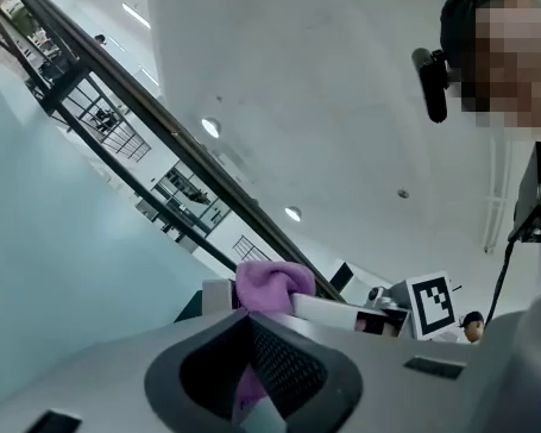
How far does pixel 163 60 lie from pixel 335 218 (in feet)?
17.494

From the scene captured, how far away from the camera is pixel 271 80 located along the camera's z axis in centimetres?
287.7

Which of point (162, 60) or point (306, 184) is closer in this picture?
point (162, 60)

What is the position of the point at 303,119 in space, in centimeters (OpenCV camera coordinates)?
(67.2, -188.1, 323.6)

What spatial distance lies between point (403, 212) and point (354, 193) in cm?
107.8

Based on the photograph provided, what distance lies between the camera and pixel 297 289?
196 mm

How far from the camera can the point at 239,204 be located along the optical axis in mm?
664

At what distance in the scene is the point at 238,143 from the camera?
5014mm

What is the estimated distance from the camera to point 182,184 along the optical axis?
22.081 feet

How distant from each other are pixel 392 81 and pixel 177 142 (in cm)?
283.8

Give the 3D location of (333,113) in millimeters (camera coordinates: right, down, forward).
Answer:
(1112, -1766, 2796)

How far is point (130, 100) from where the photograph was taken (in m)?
0.409

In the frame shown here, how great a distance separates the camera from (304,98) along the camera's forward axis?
2866mm

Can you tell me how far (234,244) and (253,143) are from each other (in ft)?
15.050

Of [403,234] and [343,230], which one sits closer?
[403,234]

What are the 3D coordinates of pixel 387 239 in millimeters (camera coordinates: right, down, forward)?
(2796, 546, 3933)

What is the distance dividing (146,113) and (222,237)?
24.300 ft

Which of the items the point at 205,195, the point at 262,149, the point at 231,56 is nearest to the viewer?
the point at 231,56

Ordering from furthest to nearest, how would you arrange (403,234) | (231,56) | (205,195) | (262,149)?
1. (205,195)
2. (262,149)
3. (403,234)
4. (231,56)

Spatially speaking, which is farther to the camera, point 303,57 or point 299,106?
point 299,106

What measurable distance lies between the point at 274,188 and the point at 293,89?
10.489 ft

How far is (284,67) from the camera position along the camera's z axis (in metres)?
2.545

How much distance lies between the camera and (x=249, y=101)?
3559 mm
